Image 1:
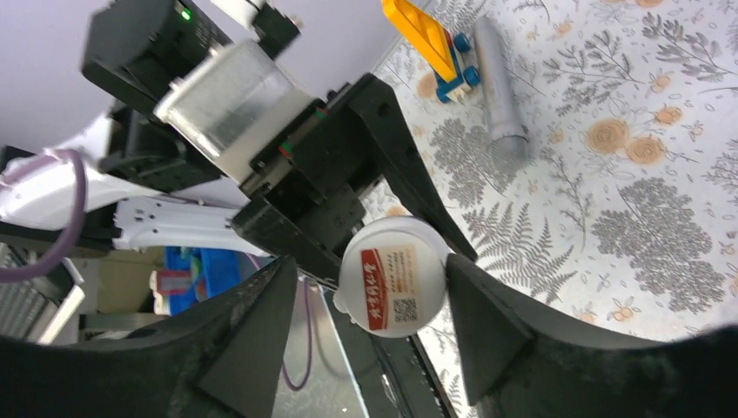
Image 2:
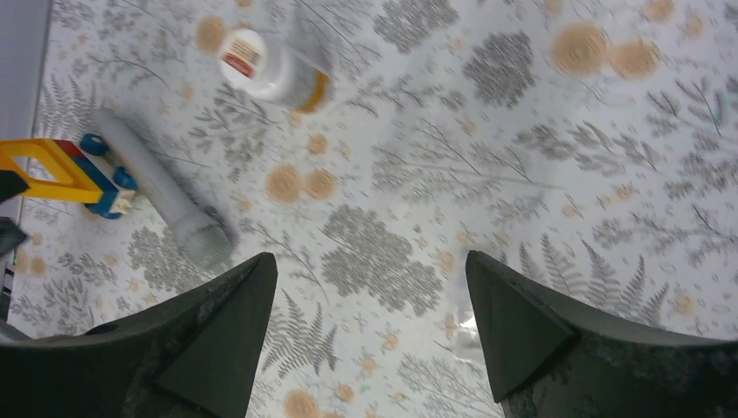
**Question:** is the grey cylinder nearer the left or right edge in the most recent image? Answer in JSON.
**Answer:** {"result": "left"}

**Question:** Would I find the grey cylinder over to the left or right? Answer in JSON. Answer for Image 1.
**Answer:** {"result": "right"}

